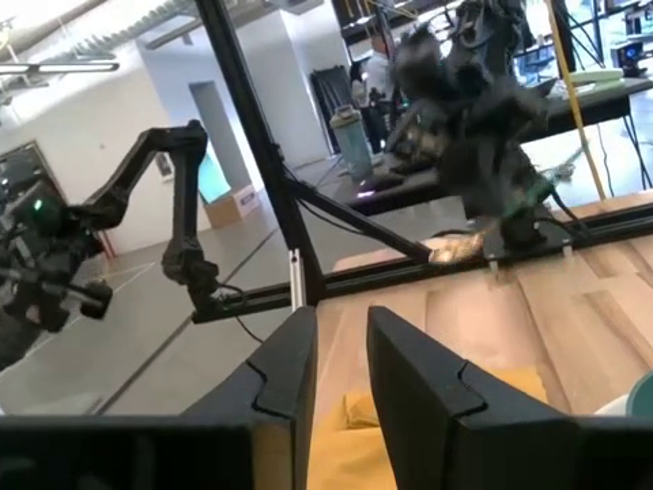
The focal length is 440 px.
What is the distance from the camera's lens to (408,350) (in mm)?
79

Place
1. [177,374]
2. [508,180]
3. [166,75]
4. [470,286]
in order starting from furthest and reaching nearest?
[166,75]
[177,374]
[470,286]
[508,180]

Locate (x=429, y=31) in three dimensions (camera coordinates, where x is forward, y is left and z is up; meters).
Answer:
(0.469, -0.108, 0.225)

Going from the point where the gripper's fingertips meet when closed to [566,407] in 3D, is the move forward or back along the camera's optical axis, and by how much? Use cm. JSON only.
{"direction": "forward", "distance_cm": 31.1}

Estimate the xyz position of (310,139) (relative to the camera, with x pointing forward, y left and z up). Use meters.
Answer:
(5.438, 0.202, 1.299)

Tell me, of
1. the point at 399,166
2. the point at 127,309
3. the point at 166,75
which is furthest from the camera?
the point at 166,75

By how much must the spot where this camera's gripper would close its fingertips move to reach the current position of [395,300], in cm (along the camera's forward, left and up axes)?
(60.7, -10.5, -7.0)

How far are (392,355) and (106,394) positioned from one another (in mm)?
2921

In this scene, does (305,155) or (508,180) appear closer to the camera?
(508,180)

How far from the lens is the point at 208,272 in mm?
858

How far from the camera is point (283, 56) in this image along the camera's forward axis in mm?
5225

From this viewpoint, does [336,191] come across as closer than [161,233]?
Yes

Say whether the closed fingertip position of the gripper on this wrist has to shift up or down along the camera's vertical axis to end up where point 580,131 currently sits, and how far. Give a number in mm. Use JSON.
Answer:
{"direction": "up", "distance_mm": 267}

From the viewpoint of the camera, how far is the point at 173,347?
285.1cm

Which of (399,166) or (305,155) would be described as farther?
(305,155)

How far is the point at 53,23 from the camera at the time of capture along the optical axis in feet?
13.178

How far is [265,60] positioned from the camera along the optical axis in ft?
17.091

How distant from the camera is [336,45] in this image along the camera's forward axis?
5.285 meters

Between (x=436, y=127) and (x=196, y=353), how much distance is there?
8.313 feet

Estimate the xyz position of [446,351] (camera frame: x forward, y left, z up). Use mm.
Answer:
(77, -21, -19)

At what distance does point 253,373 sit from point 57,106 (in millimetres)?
5937

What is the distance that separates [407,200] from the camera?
1.120 metres

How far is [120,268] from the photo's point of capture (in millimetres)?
5082

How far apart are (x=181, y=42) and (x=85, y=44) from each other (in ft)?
3.890

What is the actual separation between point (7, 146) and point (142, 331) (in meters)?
3.314

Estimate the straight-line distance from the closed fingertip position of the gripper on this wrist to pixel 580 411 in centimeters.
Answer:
40.1

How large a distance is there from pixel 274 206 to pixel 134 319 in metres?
3.277
